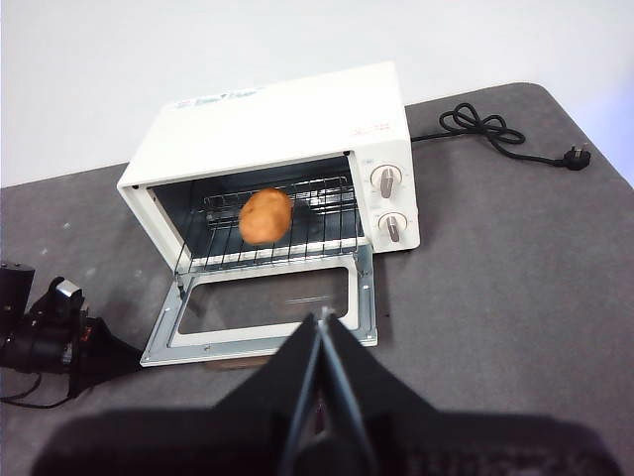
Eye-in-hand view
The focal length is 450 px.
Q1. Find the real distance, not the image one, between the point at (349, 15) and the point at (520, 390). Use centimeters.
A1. About 68.3 centimeters

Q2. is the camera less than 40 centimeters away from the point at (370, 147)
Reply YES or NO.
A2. NO

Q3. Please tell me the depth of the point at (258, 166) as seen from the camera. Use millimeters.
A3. About 520 millimeters

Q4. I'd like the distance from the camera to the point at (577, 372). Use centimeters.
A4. About 47.2 centimeters

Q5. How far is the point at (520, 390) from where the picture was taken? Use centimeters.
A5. About 47.2 centimeters

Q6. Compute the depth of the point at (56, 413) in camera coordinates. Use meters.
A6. About 0.566 meters

